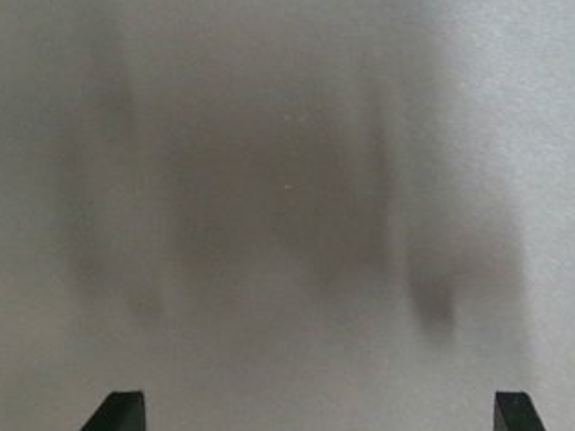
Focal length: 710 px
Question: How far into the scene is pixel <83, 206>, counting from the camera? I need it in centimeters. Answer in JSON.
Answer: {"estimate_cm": 20.3}

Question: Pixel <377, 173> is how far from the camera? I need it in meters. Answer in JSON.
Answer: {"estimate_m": 0.191}

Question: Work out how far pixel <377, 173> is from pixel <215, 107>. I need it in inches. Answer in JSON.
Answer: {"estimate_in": 1.8}

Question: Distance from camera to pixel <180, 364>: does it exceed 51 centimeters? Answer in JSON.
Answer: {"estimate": false}

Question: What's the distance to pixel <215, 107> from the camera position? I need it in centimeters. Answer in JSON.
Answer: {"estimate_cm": 19.2}

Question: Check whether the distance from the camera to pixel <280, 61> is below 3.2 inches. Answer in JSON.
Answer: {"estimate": false}

